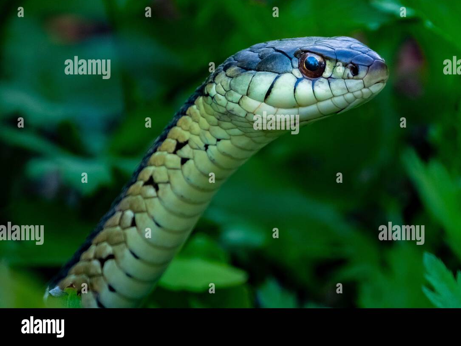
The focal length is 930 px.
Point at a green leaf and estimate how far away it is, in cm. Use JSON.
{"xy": [200, 275], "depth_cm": 13.1}
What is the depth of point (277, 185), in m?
0.162
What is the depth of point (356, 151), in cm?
16.9
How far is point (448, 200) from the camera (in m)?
0.122
